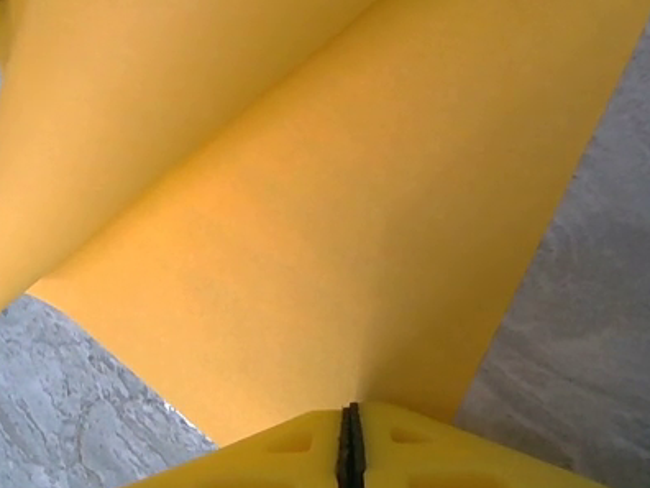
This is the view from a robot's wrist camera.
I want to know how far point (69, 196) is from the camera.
0.102 meters
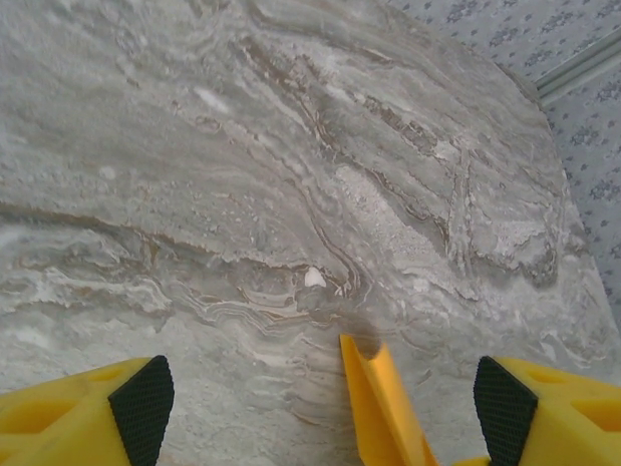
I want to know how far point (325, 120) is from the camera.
0.415 meters
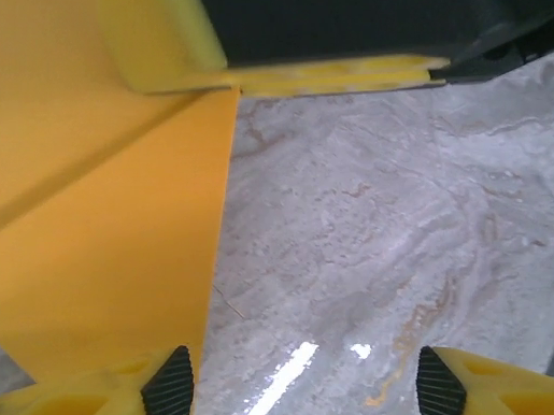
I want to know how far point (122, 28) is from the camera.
0.072 meters
